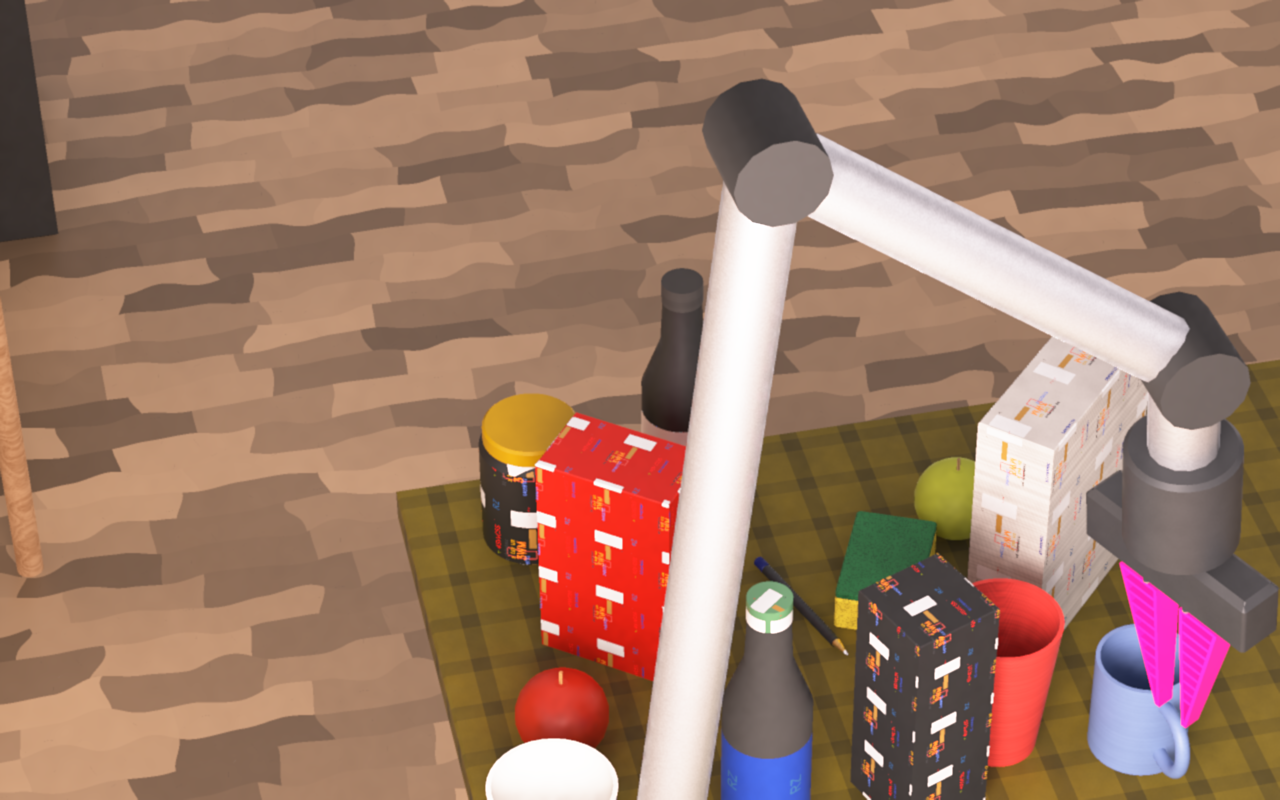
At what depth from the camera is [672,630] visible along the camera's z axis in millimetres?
2043

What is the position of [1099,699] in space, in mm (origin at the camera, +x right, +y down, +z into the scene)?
(317, 206, 2393)

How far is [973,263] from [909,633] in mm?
425

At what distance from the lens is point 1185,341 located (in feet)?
6.485

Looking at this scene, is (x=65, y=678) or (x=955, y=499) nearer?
(x=955, y=499)

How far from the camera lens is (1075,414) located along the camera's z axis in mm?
2391

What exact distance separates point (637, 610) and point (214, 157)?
1.979 m

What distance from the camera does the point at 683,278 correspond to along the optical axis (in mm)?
2472

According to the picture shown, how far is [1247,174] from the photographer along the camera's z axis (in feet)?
13.966

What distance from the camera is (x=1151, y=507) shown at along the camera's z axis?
2.050m

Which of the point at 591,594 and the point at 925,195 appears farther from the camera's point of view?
the point at 591,594

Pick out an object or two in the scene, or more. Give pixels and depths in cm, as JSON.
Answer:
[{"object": "box", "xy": [1050, 472], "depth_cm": 237.5}, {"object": "bottle", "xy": [767, 707], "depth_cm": 224.6}]

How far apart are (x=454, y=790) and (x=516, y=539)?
95.7 centimetres

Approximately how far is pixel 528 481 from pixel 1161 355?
0.673 m

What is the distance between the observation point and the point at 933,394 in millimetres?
3938

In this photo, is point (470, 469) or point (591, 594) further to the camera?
point (470, 469)

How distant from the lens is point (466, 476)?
12.585ft

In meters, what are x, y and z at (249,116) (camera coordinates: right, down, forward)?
(-0.491, -0.357, 4.370)
